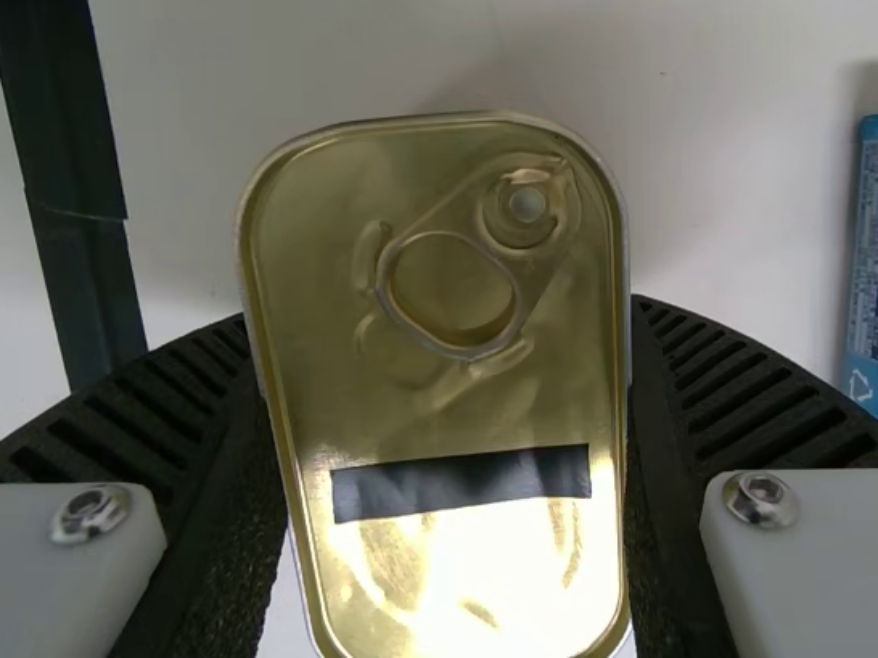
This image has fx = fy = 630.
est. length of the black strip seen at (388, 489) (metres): 0.038
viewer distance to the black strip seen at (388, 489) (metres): 0.093
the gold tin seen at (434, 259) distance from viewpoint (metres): 0.088
